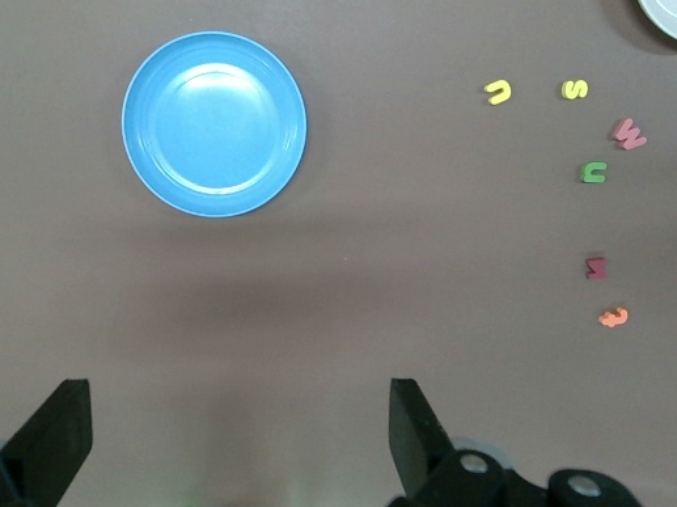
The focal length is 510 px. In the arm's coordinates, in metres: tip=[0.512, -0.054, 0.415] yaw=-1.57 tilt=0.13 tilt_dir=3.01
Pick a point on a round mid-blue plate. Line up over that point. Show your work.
Round mid-blue plate: pixel (212, 114)
Where the gripper would land: (270, 173)
Gap right in the image ≈ -0.062 m
Gap up in the image ≈ 0.066 m
Image right, in the arm's axes = (cos(yaw), sin(yaw)) = (cos(-1.57), sin(-1.57)) = (0.001, -1.000)
Image up, in the arm's axes = (-sin(yaw), cos(yaw)) = (1.000, 0.001)
Move = gap right * image right + gap up * image up = -0.062 * (0.001, -1.000) + 0.066 * (1.000, 0.001) = (0.066, 0.062) m
Goal = tip + move = (0.512, -0.054) + (0.066, 0.062) = (0.578, 0.008) m
Distance to move = sqrt(0.066^2 + 0.062^2) = 0.091 m
Already lined up (within 0.02 m)? 0.091 >= 0.02, so no
